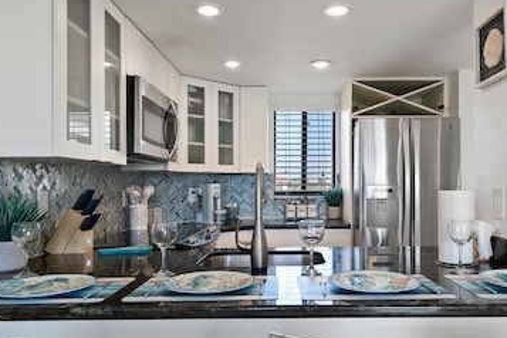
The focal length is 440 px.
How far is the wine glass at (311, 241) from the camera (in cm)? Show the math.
Opposite edges: (311, 218), (311, 275)
Real size ~ 20.1 cm
Size in the image = 275 - 218 = 57 px
Distance from the camera = focal length * real size / size in the image = 440 * 20.1 / 57 = 155.2 cm
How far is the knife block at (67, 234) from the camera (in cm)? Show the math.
Opposite edges: (80, 211), (50, 254)
Real size ~ 24.5 cm
Size in the image = sqrt((80 - 50)**2 + (254 - 211)**2) = 52 px
Distance from the camera = focal length * real size / size in the image = 440 * 24.5 / 52 = 207.3 cm
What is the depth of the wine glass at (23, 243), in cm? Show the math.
Opposite edges: (25, 221), (25, 275)
Real size ~ 19.5 cm
Size in the image = 275 - 221 = 54 px
Distance from the camera = focal length * real size / size in the image = 440 * 19.5 / 54 = 158.9 cm
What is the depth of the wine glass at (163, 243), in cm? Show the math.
Opposite edges: (163, 220), (163, 280)
Real size ~ 21.0 cm
Size in the image = 280 - 220 = 60 px
Distance from the camera = focal length * real size / size in the image = 440 * 21.0 / 60 = 154.0 cm
